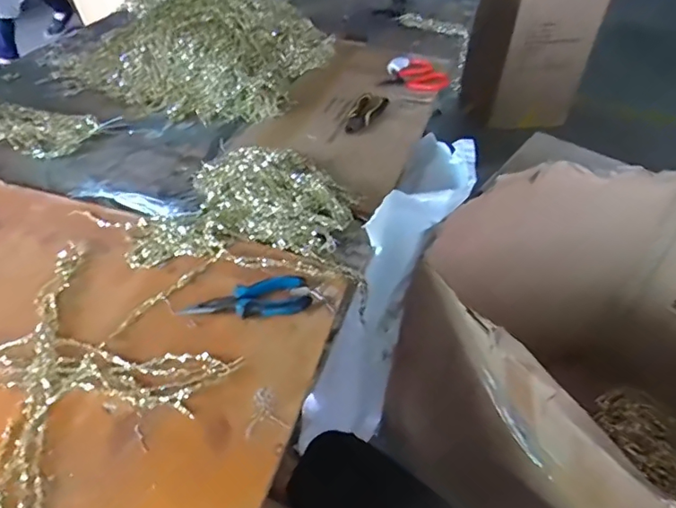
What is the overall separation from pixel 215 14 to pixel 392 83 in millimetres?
386

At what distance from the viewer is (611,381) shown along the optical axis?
3.737 feet

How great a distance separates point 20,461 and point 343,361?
1.714 ft

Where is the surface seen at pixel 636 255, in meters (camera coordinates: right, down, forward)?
(0.576, 0.003, 0.988)

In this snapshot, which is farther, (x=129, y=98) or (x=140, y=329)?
(x=129, y=98)

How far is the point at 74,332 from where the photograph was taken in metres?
0.583

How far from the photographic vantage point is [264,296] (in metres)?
0.618

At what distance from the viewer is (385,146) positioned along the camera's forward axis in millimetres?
887

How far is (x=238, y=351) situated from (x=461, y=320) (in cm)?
31.6

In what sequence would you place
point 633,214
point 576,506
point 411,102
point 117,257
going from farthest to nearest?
point 411,102 > point 633,214 > point 117,257 > point 576,506

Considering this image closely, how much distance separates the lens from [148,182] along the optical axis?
0.817 metres

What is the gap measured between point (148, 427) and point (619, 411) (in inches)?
36.86

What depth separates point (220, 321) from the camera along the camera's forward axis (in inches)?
23.50

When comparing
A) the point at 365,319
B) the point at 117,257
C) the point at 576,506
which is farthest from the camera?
the point at 365,319

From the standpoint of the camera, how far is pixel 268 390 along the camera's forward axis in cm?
53.8

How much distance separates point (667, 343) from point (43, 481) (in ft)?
3.611

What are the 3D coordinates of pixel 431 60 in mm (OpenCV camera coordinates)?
(245, -505, 1337)

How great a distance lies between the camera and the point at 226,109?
3.133 feet

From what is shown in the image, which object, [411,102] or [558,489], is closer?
[558,489]

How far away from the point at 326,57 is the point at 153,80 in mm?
395

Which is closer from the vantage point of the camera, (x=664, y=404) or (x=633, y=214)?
(x=633, y=214)

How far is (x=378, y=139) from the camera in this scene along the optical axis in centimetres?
90.1

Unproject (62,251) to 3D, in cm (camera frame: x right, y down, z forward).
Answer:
(-35.3, -0.3, 65.4)
